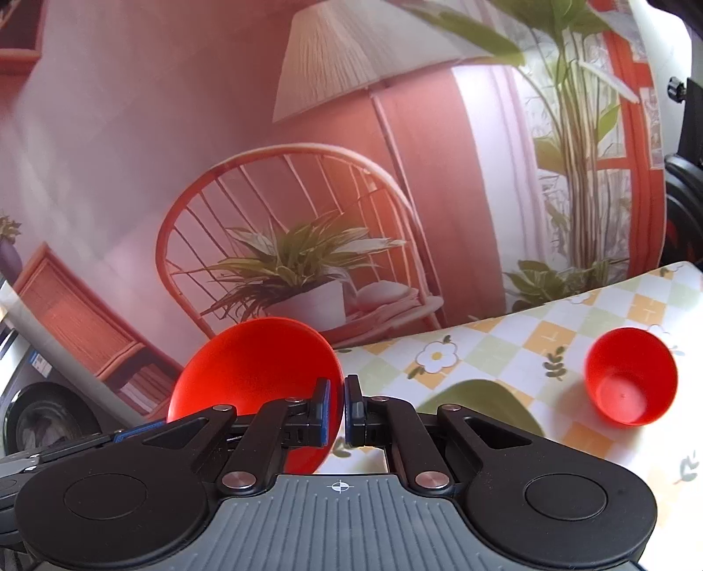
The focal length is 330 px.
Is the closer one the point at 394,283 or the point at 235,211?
the point at 235,211

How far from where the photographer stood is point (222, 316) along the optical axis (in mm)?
570

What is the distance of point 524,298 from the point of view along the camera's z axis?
532 mm

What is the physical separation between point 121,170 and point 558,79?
0.626 meters

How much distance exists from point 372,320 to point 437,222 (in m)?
0.212

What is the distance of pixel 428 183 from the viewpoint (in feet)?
1.371

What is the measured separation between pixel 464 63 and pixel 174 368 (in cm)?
77.0

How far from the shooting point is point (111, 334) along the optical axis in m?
0.566

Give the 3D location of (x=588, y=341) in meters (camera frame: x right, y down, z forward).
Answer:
(0.318, 0.044, 0.323)

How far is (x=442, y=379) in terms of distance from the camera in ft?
1.307

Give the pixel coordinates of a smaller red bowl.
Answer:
[628, 382]

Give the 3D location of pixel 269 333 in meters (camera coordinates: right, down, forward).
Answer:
(-0.040, 0.016, 0.193)

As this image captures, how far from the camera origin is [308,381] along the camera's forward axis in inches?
7.18

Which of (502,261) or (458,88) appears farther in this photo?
(502,261)

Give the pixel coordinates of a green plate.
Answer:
(483, 404)

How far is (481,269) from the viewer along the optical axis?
0.513m

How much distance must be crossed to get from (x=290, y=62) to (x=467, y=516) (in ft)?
1.359

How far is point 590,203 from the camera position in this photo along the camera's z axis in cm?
40.8

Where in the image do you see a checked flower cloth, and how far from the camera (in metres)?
[549, 334], 0.364 metres

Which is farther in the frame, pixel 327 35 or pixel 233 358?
pixel 327 35
